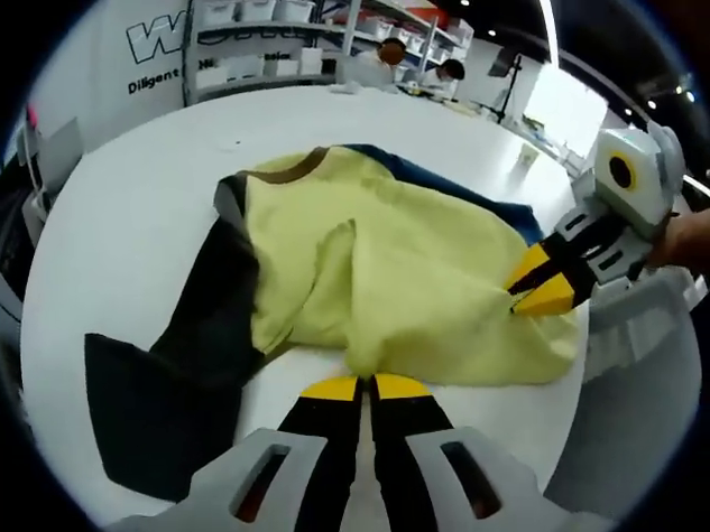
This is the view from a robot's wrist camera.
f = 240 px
Is distance camera to point column 333, row 74 smaller than 130 inches? Return a boolean. true
Point column 452, row 128 — depth? 26.6 inches
Is there a yellow garment in view? Return a boolean. true
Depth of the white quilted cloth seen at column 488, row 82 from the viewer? no white quilted cloth in view
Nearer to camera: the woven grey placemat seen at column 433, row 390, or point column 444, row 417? no woven grey placemat visible
